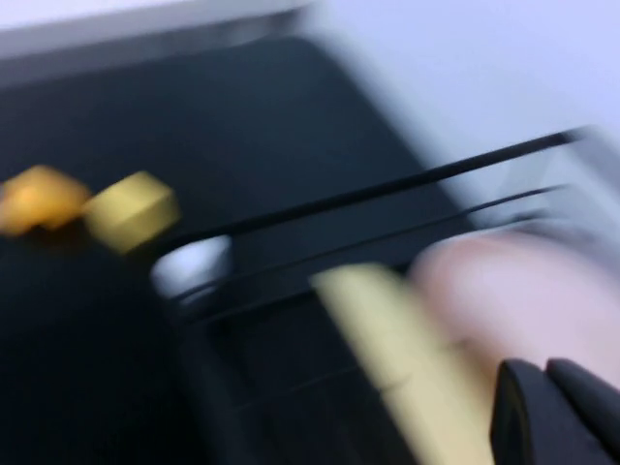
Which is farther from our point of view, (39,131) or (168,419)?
(39,131)

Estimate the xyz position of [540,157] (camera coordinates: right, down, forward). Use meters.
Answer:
(0.183, -0.069, 0.467)

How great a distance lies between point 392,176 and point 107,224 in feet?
0.749

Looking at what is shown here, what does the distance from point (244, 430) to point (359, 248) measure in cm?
15.5

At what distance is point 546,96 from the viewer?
452 mm

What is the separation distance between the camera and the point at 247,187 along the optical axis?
47.5 cm

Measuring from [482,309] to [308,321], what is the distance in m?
0.118

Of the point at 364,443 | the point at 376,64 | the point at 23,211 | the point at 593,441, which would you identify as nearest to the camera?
the point at 593,441

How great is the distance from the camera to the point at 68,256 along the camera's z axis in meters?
0.434

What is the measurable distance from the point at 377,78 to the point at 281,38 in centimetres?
10.5

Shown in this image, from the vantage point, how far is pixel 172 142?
1.659 ft

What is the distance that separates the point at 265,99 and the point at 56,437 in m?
0.330

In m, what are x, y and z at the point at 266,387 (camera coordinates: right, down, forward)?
(-0.025, 0.089, 0.365)

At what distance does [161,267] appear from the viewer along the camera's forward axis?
42.6 cm

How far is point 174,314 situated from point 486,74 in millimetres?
323

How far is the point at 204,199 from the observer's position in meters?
0.467

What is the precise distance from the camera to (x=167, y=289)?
41.6 centimetres

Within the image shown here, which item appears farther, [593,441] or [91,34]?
[91,34]

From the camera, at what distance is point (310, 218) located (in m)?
0.455

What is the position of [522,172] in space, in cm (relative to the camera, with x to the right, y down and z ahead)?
(17.1, -5.7, 47.0)

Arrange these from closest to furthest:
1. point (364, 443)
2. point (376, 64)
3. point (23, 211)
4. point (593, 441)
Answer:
1. point (593, 441)
2. point (364, 443)
3. point (23, 211)
4. point (376, 64)

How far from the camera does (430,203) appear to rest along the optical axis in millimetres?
463

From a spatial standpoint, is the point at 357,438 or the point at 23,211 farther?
the point at 23,211
